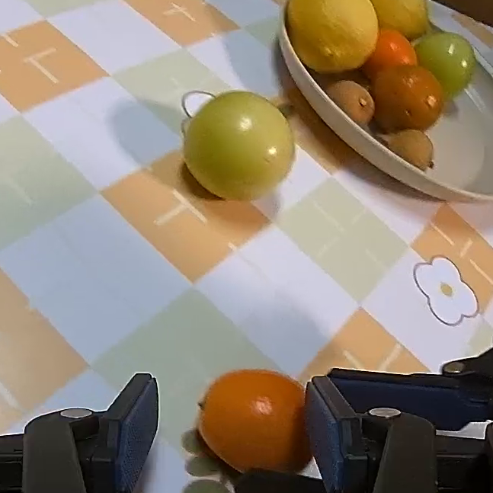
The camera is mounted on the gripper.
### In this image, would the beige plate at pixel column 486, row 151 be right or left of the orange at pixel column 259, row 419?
right

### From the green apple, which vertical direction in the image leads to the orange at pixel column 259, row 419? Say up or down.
down

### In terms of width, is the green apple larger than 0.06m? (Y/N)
N

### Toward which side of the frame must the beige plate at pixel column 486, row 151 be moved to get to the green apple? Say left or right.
left

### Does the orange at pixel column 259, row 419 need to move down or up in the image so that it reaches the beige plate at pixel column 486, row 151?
up

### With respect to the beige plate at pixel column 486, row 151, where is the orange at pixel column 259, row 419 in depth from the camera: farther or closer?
closer

